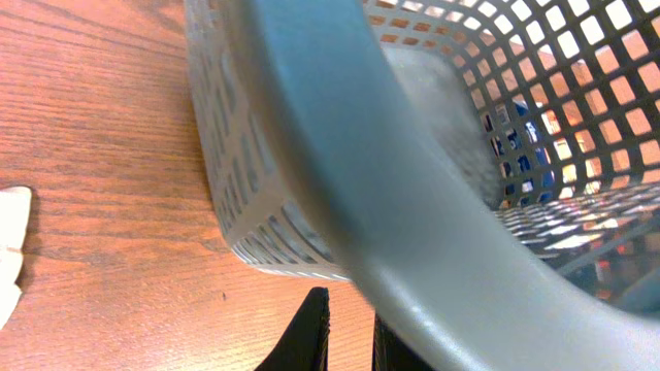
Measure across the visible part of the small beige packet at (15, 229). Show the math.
Real size ≈ 7.8 cm
Edge pixels: (15, 187), (15, 305)
Size in the image = 305 - 187 = 118 px
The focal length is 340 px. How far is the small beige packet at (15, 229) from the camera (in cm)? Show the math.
Distance = focal length * real size / size in the image = 340 * 7.8 / 118 = 22.5 cm
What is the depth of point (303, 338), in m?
0.070
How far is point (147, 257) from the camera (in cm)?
26.1
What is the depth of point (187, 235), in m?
0.279
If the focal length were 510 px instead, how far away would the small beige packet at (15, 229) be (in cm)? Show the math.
Distance = focal length * real size / size in the image = 510 * 7.8 / 118 = 33.7 cm
